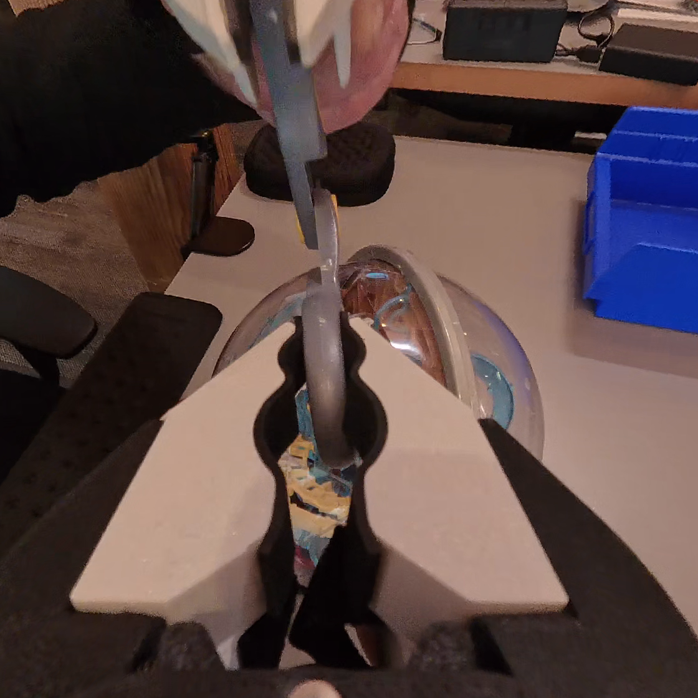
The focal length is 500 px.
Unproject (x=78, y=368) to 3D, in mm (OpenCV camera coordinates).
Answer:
(-784, 56, 1393)

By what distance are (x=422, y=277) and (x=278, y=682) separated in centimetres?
15.0

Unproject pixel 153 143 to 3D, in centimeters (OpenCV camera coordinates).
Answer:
(-13.7, -14.1, 34.5)

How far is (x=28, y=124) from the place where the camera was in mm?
342

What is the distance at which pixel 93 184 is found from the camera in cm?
200.6

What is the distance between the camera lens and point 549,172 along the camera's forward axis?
0.644m

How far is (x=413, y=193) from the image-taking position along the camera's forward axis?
2.068ft

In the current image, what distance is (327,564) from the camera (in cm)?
14.9

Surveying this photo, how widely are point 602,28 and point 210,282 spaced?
0.580 m

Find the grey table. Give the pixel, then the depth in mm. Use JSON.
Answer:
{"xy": [629, 481], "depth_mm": 402}

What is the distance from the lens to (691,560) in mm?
365

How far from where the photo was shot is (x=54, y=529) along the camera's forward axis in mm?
69

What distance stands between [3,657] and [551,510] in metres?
0.075

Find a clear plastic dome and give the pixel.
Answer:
(467, 351)

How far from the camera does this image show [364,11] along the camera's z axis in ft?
0.512
